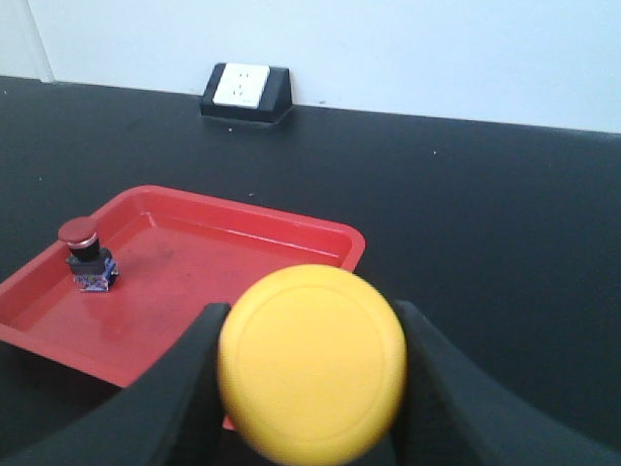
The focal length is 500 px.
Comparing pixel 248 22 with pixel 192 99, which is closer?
pixel 248 22

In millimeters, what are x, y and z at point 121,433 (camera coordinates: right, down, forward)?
(-26, 28, 72)

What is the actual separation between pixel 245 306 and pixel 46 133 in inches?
36.32

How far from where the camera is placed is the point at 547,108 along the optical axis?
786 millimetres

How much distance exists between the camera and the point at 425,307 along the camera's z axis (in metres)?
0.51

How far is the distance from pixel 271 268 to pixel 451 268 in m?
0.20

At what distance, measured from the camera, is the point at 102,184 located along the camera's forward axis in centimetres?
73.5

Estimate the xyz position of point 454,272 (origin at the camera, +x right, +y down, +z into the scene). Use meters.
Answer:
(0.155, 0.042, 0.545)

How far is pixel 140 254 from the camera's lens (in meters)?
0.59

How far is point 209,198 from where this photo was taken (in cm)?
62.8

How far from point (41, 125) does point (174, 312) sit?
602 millimetres

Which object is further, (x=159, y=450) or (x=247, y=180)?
(x=247, y=180)

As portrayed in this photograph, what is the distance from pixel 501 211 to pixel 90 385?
19.47 inches

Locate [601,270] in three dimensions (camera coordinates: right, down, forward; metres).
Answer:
(0.306, 0.039, 0.536)

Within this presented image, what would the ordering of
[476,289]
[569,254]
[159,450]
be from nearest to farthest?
[159,450] → [476,289] → [569,254]

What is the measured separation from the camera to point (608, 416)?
40.4 centimetres

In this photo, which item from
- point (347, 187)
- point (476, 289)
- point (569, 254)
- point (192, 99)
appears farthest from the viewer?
point (192, 99)

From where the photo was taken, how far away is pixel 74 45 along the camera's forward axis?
3.383 ft

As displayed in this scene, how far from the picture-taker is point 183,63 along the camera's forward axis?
0.96 m

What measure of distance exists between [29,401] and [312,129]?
0.57m

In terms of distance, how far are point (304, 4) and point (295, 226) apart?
0.44m

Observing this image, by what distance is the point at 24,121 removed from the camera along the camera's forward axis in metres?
0.93
